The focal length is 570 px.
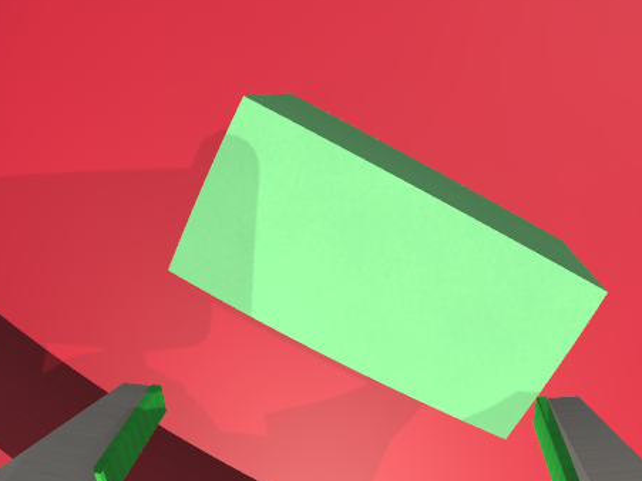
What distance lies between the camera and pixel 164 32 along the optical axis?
0.406ft

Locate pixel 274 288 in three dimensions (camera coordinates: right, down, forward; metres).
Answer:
(-0.008, 0.008, 0.098)

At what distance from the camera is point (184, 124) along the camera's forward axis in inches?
5.07

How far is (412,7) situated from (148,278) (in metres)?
0.091

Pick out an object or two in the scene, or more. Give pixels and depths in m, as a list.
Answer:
- block [383, 263]: 0.094 m
- tray [483, 50]: 0.113 m

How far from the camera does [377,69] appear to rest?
0.118m

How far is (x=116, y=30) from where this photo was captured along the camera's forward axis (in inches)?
4.95

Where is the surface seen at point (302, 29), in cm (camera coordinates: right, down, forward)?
(-0.5, -4.6, 11.9)

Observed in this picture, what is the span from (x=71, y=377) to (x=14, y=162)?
61mm

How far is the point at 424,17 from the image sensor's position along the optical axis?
11.3 centimetres

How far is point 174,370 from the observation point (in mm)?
147

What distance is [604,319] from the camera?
0.124 metres

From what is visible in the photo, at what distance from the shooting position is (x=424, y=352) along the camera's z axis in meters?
0.097

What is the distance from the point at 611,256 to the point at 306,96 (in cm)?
7.9
